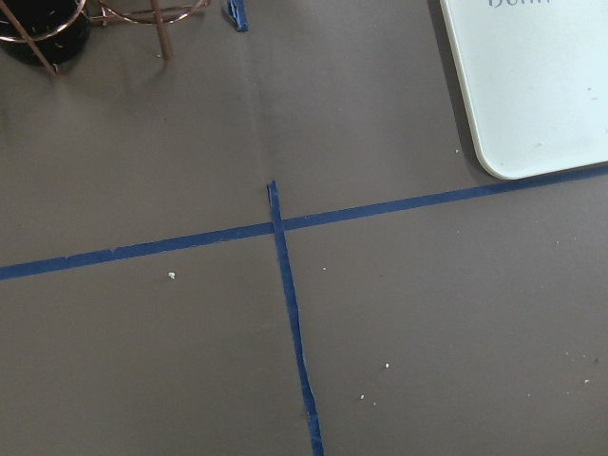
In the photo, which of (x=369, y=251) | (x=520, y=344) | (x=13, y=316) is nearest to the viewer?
(x=13, y=316)

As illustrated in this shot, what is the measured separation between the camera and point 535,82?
18.02 inches

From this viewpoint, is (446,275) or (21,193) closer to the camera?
(21,193)

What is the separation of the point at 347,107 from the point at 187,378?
27.2 cm

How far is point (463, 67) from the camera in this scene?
43.1cm

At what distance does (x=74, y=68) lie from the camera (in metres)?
0.356

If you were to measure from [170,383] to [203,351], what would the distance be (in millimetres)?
35

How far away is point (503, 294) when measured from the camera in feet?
1.396

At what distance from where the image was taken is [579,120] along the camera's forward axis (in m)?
0.465

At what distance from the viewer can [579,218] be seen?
0.455 metres

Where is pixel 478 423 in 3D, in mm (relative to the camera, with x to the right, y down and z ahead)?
(160, 177, 405)

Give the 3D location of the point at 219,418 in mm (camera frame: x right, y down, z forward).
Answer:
(-68, 150, 354)

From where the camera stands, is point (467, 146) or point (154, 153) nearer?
point (154, 153)

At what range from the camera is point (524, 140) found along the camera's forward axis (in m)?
0.447

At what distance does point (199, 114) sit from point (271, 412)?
0.256 m

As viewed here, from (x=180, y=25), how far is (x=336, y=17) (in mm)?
143

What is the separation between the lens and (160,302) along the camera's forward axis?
35.2 cm

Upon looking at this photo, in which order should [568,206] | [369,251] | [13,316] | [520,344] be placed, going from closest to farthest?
[13,316], [369,251], [520,344], [568,206]

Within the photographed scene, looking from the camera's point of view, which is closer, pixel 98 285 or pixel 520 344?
pixel 98 285

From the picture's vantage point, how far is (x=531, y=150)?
17.61 inches

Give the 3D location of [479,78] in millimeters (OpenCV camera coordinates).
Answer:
(175, -152, 442)

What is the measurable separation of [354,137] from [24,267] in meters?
0.291

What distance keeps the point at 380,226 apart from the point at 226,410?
0.204 meters
